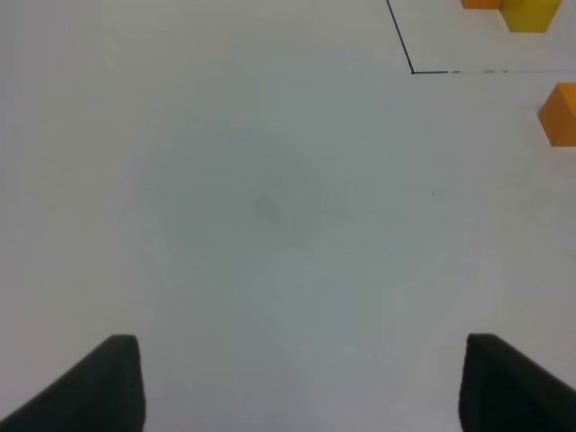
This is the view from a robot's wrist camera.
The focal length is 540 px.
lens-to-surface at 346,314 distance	36.7 centimeters
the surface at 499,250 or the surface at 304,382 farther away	the surface at 499,250
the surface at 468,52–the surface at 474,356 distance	48.1 centimeters
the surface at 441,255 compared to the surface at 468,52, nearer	the surface at 441,255
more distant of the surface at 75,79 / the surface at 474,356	the surface at 75,79
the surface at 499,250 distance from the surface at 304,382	17.9 centimeters
